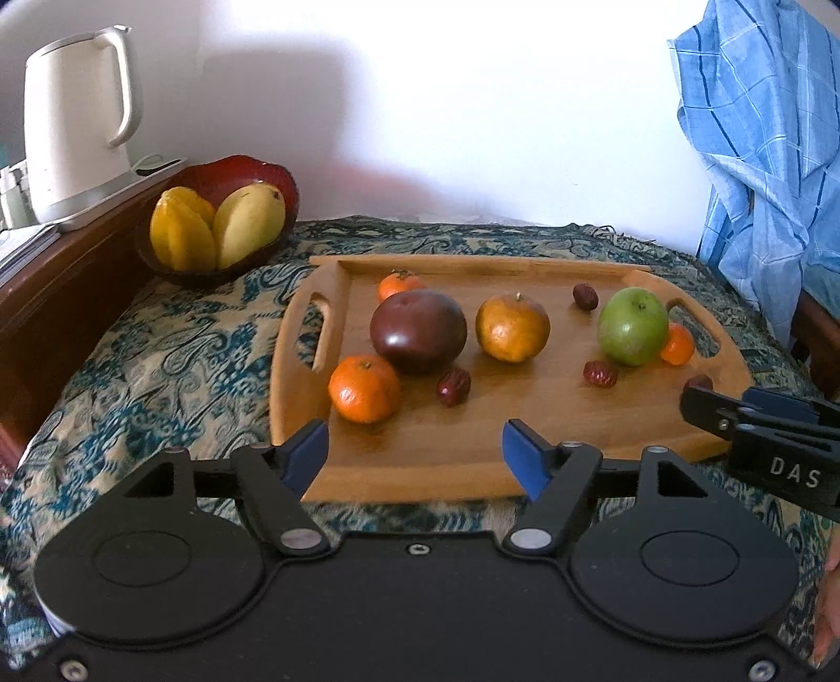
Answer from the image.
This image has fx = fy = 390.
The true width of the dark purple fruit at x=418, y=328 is 6 centimeters.
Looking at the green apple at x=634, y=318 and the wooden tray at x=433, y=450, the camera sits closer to the wooden tray.
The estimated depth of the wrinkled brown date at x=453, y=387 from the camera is 24 centimeters.
